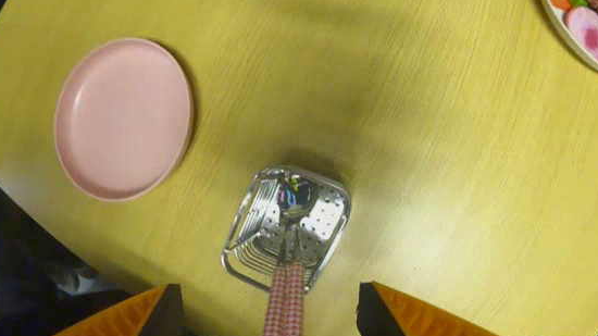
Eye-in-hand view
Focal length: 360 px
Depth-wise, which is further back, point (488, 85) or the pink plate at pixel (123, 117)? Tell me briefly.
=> The pink plate at pixel (123, 117) is deeper.
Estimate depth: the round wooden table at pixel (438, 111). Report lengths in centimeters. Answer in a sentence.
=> The round wooden table at pixel (438, 111) sits about 31.9 centimeters away.
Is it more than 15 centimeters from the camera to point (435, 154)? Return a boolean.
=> True
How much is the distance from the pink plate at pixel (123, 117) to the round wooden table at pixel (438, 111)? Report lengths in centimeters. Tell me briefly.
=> It comes to 34.5 centimeters.
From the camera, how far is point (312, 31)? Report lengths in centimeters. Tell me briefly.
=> Its depth is about 34.6 centimeters.
